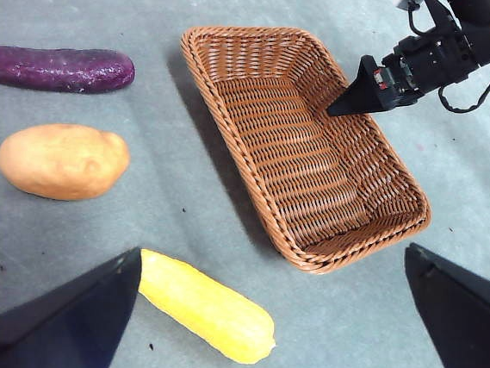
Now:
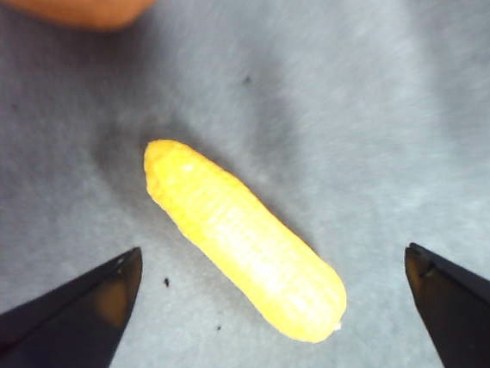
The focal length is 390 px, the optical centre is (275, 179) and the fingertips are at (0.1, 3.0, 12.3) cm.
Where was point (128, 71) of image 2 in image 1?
[109, 219]
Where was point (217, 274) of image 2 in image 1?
[185, 335]
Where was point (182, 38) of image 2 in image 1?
[139, 194]
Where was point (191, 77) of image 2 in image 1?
[147, 216]
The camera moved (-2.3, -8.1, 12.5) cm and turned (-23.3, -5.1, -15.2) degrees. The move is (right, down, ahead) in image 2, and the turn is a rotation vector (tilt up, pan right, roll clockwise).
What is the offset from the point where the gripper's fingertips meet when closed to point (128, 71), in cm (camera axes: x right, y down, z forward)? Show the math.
Same point in image 1: (109, 219)
Lens distortion: small
With the camera's turn undone = (109, 219) rotated by (23.3, 5.1, 15.2) degrees = (156, 17)
Disparity in y = 17 - 71 = -54 px
Pixels from centre = 17 - 179 = -162 px
Depth = (focal length * move down - pixels from centre * move ahead) / disparity = (390 * (-8.1) - (-162) * 12.5) / (-54) = (-3159 - (-2025)) / (-54) = -1134 / (-54) = 21.0 cm
Right of the camera = (x - centre x) * depth / focal length = (128 - 275) * 21.0 / 390 = -7.9 cm
Down from the camera = (y - centre y) * depth / focal length = (71 - 179) * 21.0 / 390 = -5.8 cm
From the fingertips = (right, down, depth) - fingertips = (-7.9, -5.8, 21.0) - (0.1, 3.0, 12.3) = (-8.0, -8.8, 8.7) cm
Between the fingers? no
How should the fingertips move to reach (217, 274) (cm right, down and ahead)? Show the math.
Same point in image 1: (185, 335)
Lens distortion: small
With the camera's turn undone = (185, 335) rotated by (23.3, 5.1, 15.2) degrees = (211, 147)
Disparity in y = 147 - 274 = -127 px
Pixels from centre = 147 - 179 = -32 px
Depth = (focal length * move down - pixels from centre * move ahead) / disparity = (390 * (-8.1) - (-32) * 12.5) / (-127) = (-3159 - (-400)) / (-127) = -2759 / (-127) = 21.7 cm
Right of the camera = (x - centre x) * depth / focal length = (217 - 275) * 21.7 / 390 = -3.2 cm
Down from the camera = (y - centre y) * depth / focal length = (274 - 179) * 21.7 / 390 = 5.3 cm
From the fingertips = (right, down, depth) - fingertips = (-3.2, 5.3, 21.7) - (0.1, 3.0, 12.3) = (-3.3, 2.3, 9.4) cm
Between the fingers? no
